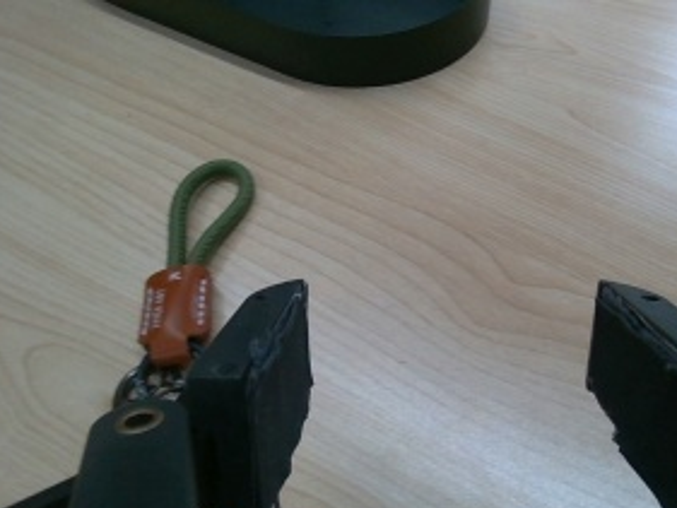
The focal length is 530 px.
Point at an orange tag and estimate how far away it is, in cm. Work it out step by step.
Position in the image: (179, 287)
Endpoints: (143, 312), (208, 319)
Span in pixels = √((208 − 143)² + (319 − 312)²) = 65 px
Actual span ≈ 2.5 cm
Distance = focal length × actual span / span in pixels = 530 × 2.5 / 65 = 20.4 cm
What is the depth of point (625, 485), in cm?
17.0
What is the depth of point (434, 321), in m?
0.204
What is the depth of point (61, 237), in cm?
23.0
